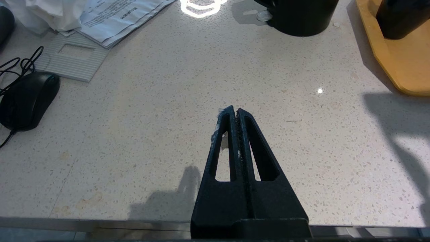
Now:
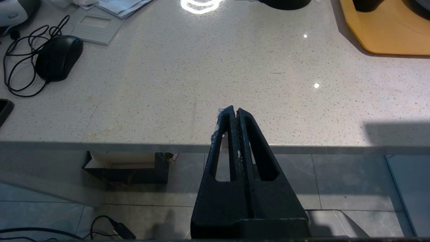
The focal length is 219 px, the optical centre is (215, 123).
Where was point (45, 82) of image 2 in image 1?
[11, 132]
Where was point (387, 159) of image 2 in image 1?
hidden
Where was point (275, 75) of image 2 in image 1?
[291, 124]
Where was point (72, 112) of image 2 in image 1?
[40, 173]
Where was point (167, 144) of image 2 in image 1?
[157, 221]
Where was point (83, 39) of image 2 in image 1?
[60, 74]
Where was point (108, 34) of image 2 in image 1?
[89, 68]
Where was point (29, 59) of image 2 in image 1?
out of view
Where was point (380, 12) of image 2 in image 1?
[411, 39]
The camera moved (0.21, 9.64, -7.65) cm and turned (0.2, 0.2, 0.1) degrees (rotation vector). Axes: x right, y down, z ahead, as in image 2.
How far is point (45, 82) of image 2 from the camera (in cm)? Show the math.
Same point in image 1: (11, 132)
Lens distortion: small
With the camera's turn undone = (11, 132) rotated by (-0.2, -0.2, -0.1) degrees = (10, 133)
Shift in y = 133 − 82 = 51 px
Pixels from centre = 133 − 123 = 10 px
Depth = (focal length × move down − pixels from centre × move ahead) ÷ shift = (219 × 9.64 − 10 × (-7.65)) ÷ 51 = (2111.16 − (-76.5)) ÷ 51 = 2187.66 ÷ 51 = 42.9 cm
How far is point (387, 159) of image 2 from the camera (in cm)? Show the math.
Same point in image 1: hidden, so can't triangulate
Estimated depth ≈ 116.2 cm
